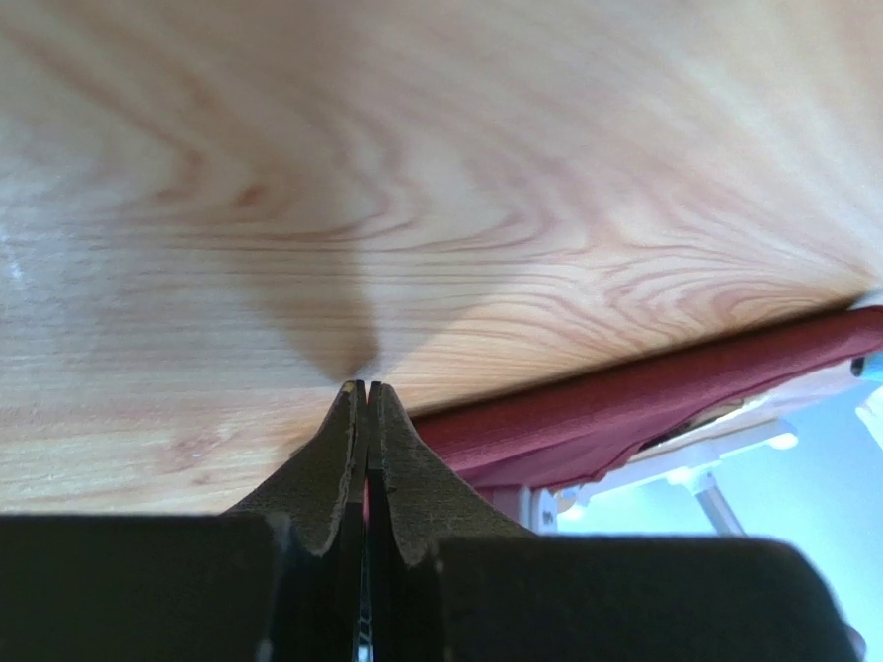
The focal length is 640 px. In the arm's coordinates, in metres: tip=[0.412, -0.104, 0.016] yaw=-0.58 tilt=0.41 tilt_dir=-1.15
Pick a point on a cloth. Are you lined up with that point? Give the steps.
Cloth: at (548, 436)
Where the gripper would land: (362, 377)
Error right in the image ≈ 0.061 m
Error up in the image ≈ -0.070 m
Image right, in the arm's axes = (cos(yaw), sin(yaw)) = (cos(-0.58), sin(-0.58)) = (0.836, -0.548)
Image up, in the arm's axes = (-sin(yaw), cos(yaw)) = (0.548, 0.836)
Move = error right × image right + error up × image up = 0.061 × (0.836, -0.548) + (-0.070) × (0.548, 0.836) = (0.013, -0.092) m
Goal = tip + move = (0.412, -0.104) + (0.013, -0.092) = (0.425, -0.196) m
Distance to move = √(0.013² + (-0.092)²) = 0.093 m
Lined up (within 0.02 m)? 0.093 ≥ 0.02, so no
